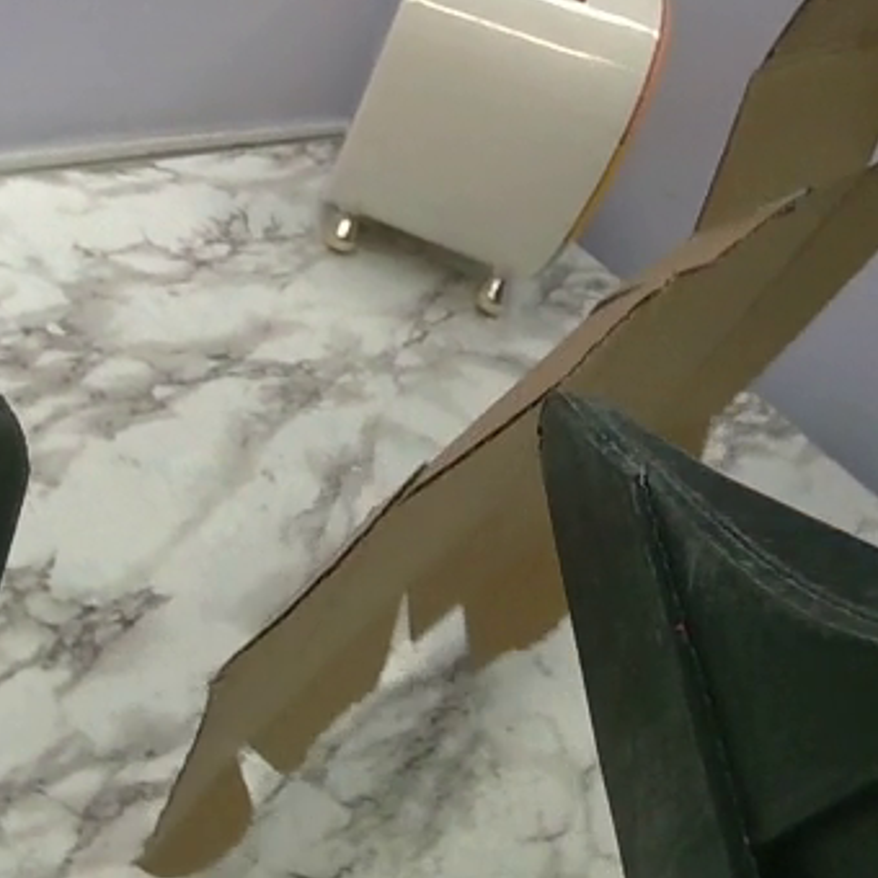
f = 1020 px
Question: hmm, the plain brown paper box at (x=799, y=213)... left of my hand or right?
Answer: right

Question: How far off is the plain brown paper box from whoever took this picture in m? A rough figure will do. Just the number.
Answer: 0.31

